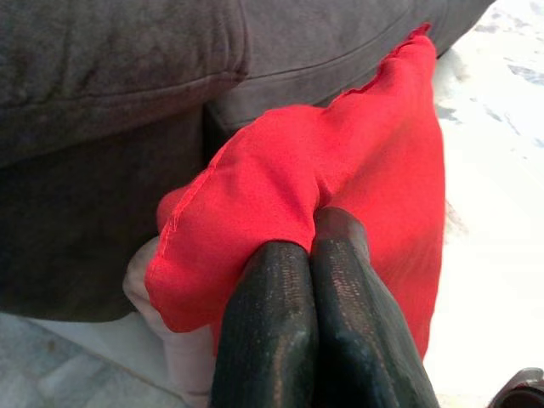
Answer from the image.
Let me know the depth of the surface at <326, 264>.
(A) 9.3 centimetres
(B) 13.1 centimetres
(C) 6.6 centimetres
C
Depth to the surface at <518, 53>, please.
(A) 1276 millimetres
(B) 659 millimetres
A
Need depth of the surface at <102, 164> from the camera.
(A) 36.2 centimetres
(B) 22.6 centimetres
B
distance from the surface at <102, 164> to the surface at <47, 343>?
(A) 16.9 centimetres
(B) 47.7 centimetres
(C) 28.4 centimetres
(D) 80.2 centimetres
B
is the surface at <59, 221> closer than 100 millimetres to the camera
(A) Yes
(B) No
B
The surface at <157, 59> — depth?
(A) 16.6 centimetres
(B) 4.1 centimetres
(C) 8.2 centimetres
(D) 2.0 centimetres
A
